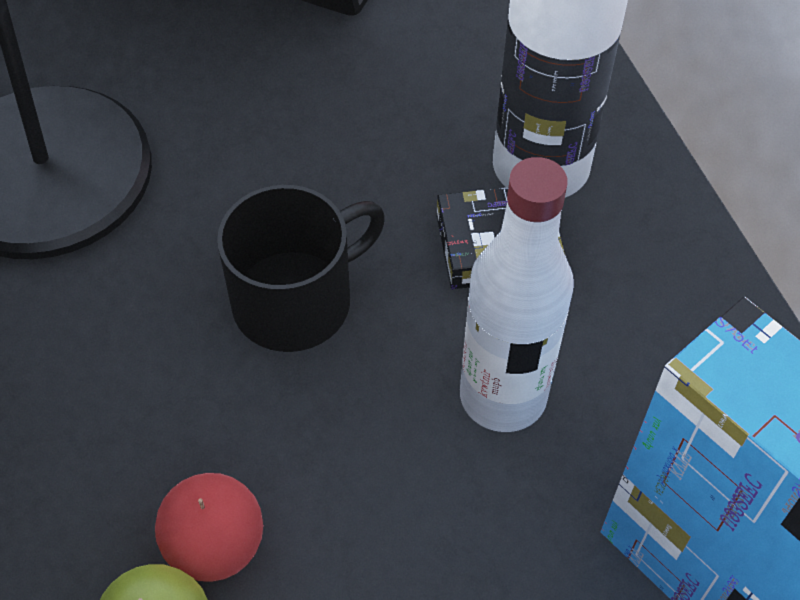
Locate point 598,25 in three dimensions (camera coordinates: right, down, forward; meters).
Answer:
(0.126, -0.174, 0.748)

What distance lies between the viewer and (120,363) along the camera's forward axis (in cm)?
81.7

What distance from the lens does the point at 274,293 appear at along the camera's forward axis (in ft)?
2.495

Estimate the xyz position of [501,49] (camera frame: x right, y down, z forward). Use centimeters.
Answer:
(8.4, -20.8, 98.2)

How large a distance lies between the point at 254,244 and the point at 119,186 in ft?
0.397

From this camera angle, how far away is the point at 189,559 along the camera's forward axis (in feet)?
2.272

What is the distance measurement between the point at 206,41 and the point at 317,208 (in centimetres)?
25.6

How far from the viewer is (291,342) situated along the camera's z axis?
2.664 ft

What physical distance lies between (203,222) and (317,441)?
0.665 ft

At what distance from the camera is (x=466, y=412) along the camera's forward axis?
0.798 metres

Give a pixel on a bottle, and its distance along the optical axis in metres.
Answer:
(518,304), 0.666 metres

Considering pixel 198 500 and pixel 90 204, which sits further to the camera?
pixel 90 204

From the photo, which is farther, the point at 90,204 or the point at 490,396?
the point at 90,204

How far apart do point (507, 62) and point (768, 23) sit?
59.0 centimetres

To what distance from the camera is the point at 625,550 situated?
73.7cm

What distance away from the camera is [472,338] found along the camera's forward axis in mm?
720

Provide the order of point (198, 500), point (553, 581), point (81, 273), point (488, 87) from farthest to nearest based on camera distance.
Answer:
point (488, 87) > point (81, 273) > point (553, 581) > point (198, 500)

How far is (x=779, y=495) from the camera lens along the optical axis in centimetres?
56.1
